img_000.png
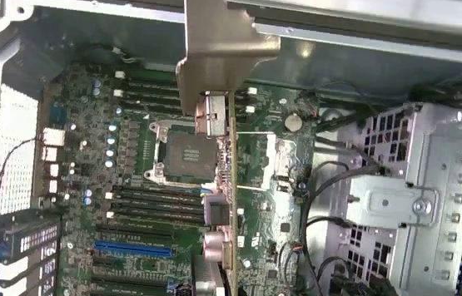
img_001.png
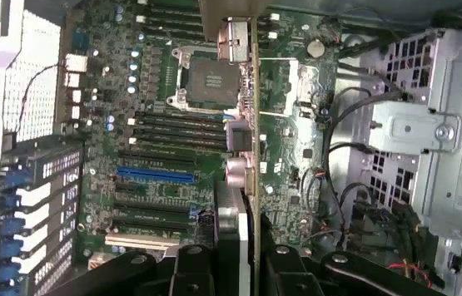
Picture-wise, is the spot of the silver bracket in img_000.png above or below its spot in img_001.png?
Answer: below
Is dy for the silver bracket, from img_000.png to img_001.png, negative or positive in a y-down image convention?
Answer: negative
